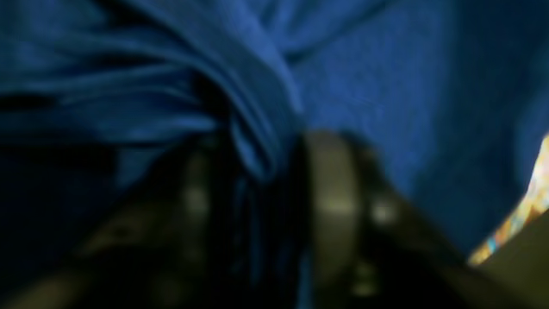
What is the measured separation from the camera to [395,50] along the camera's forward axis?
0.174m

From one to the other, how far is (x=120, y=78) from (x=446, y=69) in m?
0.124

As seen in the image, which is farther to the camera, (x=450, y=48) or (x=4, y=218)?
(x=450, y=48)

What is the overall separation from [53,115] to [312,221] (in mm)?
75

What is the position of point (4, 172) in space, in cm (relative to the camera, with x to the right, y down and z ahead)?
(-6.9, 0.5, 12.1)

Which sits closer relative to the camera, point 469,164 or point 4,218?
point 4,218

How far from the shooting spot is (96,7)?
0.406ft

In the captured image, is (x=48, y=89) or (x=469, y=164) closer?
(x=48, y=89)

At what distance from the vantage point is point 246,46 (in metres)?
0.136

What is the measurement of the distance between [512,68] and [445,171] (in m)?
0.059

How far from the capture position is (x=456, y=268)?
0.075m

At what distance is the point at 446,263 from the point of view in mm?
76

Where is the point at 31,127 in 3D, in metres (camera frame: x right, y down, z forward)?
(-0.061, -0.007, 0.121)

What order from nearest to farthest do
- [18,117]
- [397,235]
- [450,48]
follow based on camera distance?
[397,235], [18,117], [450,48]

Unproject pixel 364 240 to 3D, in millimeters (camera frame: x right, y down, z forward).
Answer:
(18, 17, 90)

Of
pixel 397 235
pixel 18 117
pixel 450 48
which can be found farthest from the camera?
pixel 450 48

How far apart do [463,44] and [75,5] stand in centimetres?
14.4

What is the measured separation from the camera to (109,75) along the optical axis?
12.3 centimetres

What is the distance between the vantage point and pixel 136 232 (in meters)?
0.085

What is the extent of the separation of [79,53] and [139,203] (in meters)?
0.051

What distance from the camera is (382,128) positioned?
171mm

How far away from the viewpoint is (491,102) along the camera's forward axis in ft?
0.652
